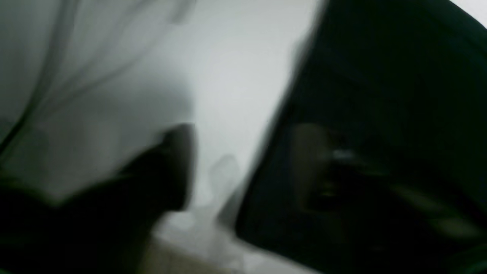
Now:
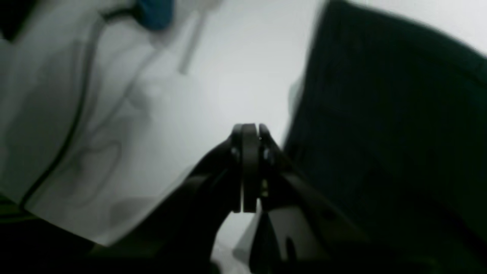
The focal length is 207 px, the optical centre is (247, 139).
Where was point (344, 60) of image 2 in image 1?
[352, 22]
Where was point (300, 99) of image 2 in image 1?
[301, 62]
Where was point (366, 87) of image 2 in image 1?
[373, 52]
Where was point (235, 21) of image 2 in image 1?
out of view
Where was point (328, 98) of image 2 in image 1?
[331, 62]
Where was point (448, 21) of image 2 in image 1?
out of view
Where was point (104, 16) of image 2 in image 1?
out of view
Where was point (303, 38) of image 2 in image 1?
out of view
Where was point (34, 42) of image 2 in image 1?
out of view
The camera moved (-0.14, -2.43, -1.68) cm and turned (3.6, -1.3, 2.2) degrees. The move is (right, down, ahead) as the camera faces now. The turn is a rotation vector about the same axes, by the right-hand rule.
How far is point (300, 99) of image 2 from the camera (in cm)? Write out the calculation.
In image 1: (301, 62)
Lens distortion: small
Corrected for the turn = (301, 62) rotated by (-3.6, 1.3, -2.2) degrees = (302, 74)
Disparity in y = 74 - 99 = -25 px
Pixels from centre = 74 - 139 = -65 px
Depth = (focal length * move down - pixels from centre * move ahead) / disparity = (207 * (-2.43) - (-65) * (-1.68)) / (-25) = (-503.01 - 109.2) / (-25) = -612.21 / (-25) = 24.5 cm
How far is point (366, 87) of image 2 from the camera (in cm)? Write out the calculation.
In image 1: (373, 52)
Lens distortion: small
Corrected for the turn = (373, 52) rotated by (-3.6, 1.3, -2.2) degrees = (373, 61)
Disparity in y = 61 - 87 = -26 px
Pixels from centre = 61 - 139 = -78 px
Depth = (focal length * move down - pixels from centre * move ahead) / disparity = (207 * (-2.43) - (-78) * (-1.68)) / (-26) = (-503.01 - 131.04) / (-26) = -634.05 / (-26) = 24.4 cm
